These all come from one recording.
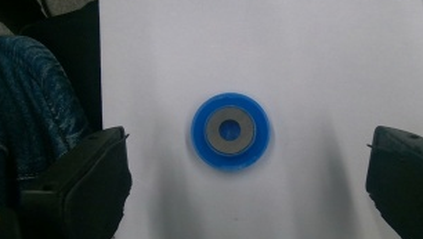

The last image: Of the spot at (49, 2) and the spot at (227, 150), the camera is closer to the spot at (227, 150).
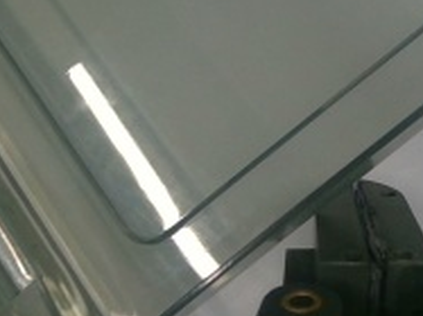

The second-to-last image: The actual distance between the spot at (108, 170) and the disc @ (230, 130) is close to 4.6 cm.
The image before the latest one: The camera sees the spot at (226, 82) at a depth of 12.0 cm.
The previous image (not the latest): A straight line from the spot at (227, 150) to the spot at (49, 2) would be 105.8 cm long.
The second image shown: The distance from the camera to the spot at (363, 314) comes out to 7.4 cm.
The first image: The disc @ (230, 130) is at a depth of 10.9 cm.
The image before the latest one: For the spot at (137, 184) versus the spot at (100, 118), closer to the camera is the spot at (137, 184).
